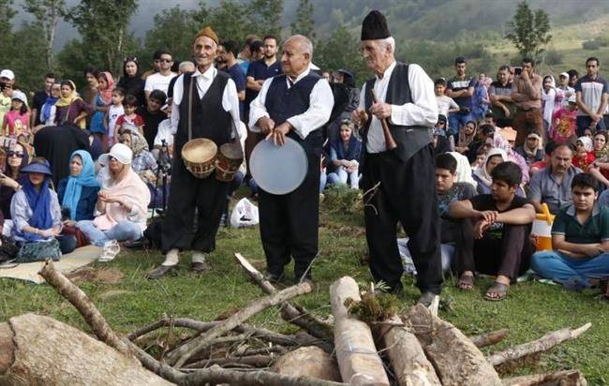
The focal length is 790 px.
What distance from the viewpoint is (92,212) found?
909 cm

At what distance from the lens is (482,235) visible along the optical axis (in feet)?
23.6

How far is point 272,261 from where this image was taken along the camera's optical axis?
689 cm

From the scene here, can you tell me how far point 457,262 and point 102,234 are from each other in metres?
3.81

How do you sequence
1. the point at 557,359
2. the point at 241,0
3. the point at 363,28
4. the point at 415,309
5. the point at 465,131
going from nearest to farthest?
1. the point at 415,309
2. the point at 557,359
3. the point at 363,28
4. the point at 465,131
5. the point at 241,0

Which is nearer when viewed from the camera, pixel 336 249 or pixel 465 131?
pixel 336 249

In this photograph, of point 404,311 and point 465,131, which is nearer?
point 404,311

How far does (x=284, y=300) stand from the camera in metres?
4.27

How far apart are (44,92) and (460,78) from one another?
293 inches

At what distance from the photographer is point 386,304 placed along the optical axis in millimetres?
3832

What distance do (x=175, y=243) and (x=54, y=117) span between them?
636 cm

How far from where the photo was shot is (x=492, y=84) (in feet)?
49.3

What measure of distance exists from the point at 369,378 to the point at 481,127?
8.88 metres

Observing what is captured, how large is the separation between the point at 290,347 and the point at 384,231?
2.36 meters

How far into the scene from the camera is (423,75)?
6.02m

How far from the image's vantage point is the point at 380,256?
637 centimetres

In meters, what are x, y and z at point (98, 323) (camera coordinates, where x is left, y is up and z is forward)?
(0.98, -0.62, 3.76)

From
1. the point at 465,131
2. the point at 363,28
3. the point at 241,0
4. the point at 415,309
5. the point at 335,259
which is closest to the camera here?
the point at 415,309

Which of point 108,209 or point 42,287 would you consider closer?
point 42,287

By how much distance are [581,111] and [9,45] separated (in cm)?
2696

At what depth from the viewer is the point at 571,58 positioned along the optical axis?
55.5m

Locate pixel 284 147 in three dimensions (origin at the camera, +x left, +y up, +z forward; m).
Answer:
(0.17, 0.38, 6.53)

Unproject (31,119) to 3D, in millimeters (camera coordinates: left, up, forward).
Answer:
(4557, 1227, 13148)
